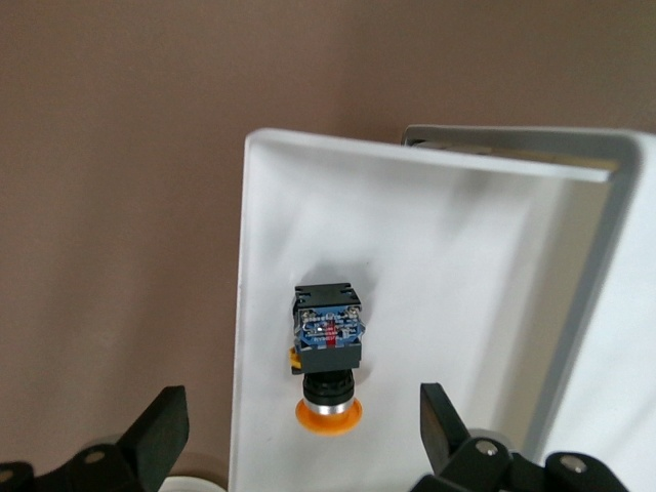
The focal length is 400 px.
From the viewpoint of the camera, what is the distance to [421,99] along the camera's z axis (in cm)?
41.3

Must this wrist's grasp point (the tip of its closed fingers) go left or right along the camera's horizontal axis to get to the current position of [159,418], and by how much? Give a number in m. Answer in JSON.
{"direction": "left", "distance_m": 0.044}

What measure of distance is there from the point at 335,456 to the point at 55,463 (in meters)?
0.418

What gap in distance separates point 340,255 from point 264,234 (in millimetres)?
43

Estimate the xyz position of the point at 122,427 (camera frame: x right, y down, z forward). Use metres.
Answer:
(-0.253, 0.220, 0.479)

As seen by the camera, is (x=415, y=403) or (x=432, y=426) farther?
(x=415, y=403)

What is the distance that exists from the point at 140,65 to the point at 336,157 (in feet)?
0.903

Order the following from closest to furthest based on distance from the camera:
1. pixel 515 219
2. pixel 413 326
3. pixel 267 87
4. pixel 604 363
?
pixel 604 363 → pixel 515 219 → pixel 413 326 → pixel 267 87

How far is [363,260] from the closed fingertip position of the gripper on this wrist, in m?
0.083

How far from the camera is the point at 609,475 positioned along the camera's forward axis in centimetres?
9.2

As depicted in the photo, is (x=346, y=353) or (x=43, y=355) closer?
(x=346, y=353)

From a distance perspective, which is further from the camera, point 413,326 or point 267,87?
point 267,87

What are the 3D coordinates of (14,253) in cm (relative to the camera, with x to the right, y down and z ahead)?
(-32.1, 0.6, 39.9)

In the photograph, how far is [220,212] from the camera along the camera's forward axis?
0.418m

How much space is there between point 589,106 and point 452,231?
353 millimetres

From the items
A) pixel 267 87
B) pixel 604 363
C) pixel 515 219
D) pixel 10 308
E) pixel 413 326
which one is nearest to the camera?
pixel 604 363

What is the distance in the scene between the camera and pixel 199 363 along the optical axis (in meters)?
0.469

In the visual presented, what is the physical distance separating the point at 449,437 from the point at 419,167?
13.0 cm

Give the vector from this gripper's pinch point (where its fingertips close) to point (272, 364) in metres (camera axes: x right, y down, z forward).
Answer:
(-0.024, 0.010, 0.071)

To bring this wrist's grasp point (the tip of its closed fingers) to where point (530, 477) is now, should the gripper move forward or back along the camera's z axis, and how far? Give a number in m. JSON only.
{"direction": "back", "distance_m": 0.065}

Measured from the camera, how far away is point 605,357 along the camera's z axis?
0.596ft

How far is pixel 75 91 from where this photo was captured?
36.2cm

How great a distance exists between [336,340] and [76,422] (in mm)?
438

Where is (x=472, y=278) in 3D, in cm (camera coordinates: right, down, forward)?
(8.3, 1.8, 23.3)

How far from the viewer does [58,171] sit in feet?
1.251

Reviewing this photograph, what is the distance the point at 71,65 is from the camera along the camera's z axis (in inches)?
13.99

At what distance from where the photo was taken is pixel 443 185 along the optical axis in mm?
207
